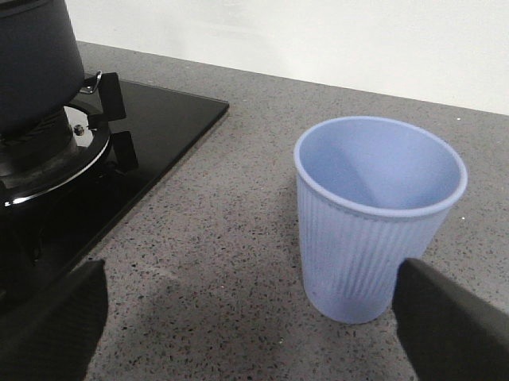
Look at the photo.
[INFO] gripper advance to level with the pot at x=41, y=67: 202 mm
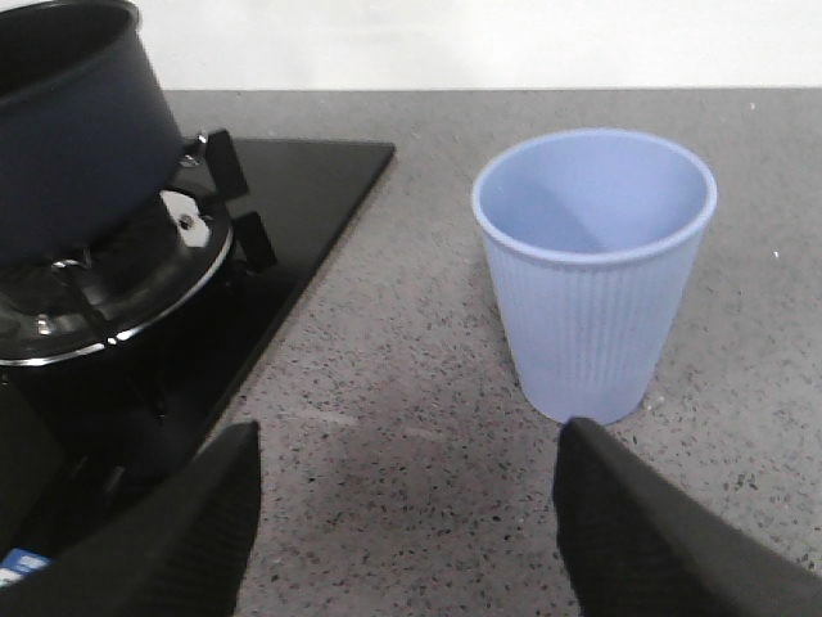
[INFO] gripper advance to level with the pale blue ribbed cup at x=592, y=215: 164 mm
